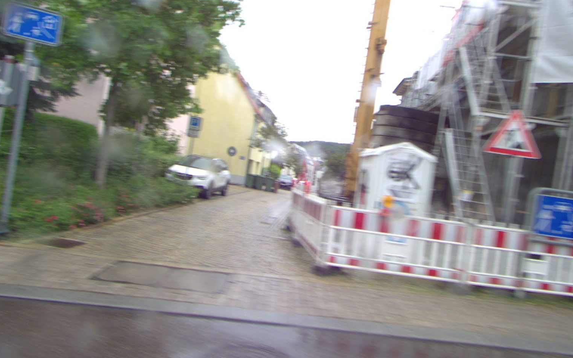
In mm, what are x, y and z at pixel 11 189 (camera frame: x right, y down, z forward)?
(-4221, 153, 5856)

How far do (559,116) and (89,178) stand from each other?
1093cm

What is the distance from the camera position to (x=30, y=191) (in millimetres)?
6647

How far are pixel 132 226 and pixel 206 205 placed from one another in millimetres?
5047

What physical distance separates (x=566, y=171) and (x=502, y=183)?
258 centimetres

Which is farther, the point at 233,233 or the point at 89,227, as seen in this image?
the point at 233,233

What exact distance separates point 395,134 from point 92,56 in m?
7.44

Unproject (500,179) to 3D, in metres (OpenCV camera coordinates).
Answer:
(5.84, 0.02, 10.05)

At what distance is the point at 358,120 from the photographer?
1322 centimetres

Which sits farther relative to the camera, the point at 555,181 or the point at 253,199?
the point at 253,199

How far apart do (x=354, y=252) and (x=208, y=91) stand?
25.9 meters

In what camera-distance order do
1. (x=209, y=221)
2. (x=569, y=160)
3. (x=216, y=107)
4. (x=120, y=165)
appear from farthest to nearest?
(x=216, y=107), (x=120, y=165), (x=209, y=221), (x=569, y=160)

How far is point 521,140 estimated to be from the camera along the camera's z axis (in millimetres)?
5854

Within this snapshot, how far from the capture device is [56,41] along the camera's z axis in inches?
221

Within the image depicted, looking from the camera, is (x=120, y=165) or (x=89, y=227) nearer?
(x=89, y=227)

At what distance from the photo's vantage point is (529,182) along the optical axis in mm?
8636

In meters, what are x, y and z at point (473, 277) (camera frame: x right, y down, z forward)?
(2.86, 1.45, 5.59)

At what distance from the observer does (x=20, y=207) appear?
6.06m

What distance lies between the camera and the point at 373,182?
20.0 feet

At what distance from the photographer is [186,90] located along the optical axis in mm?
9544

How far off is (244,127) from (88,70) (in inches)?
905

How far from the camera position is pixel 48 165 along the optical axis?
8.18 m

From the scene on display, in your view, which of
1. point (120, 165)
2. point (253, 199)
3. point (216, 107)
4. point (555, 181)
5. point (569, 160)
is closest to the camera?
point (569, 160)
